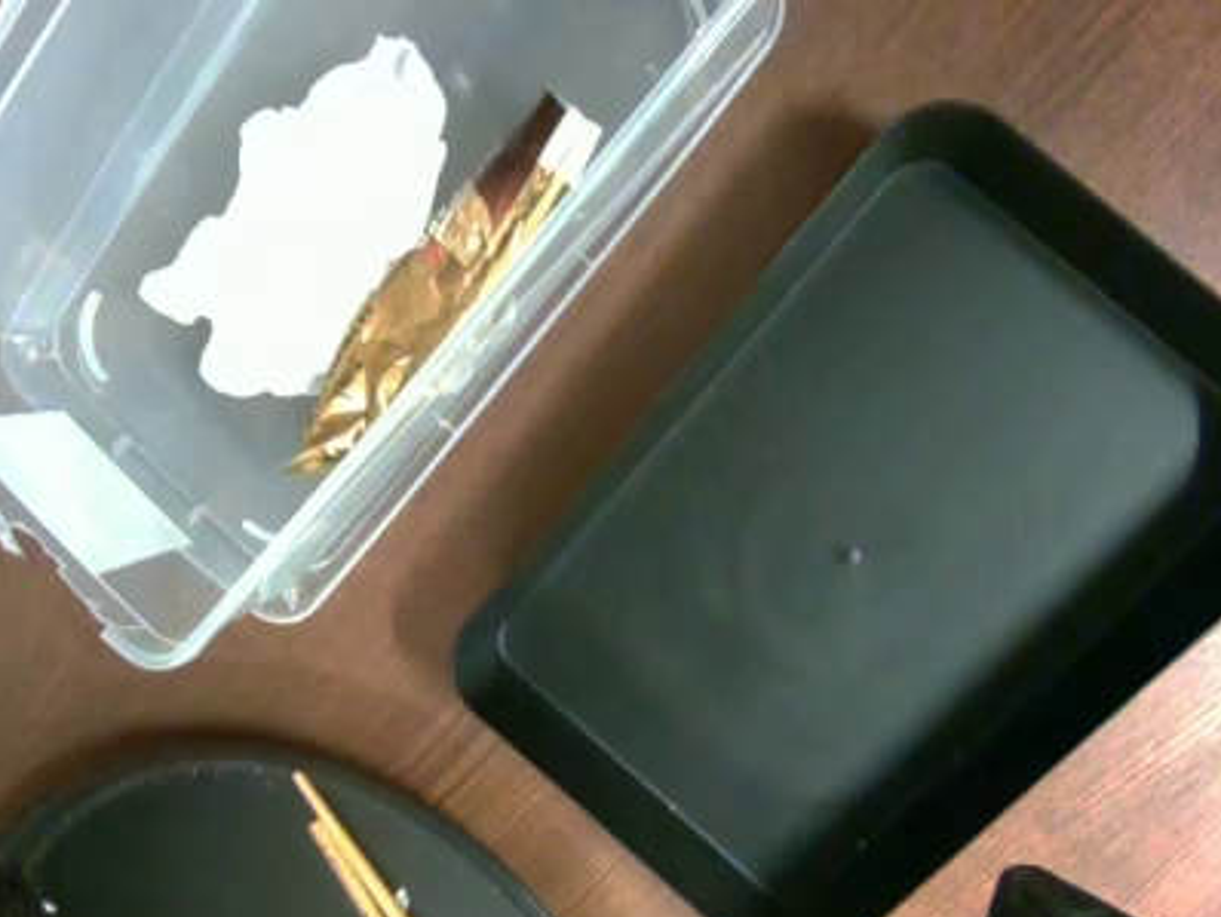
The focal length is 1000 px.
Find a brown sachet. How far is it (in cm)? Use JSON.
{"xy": [434, 286], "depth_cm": 37.4}
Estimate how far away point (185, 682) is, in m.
0.47
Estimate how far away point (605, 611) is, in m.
0.41
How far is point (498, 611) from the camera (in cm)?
41.9
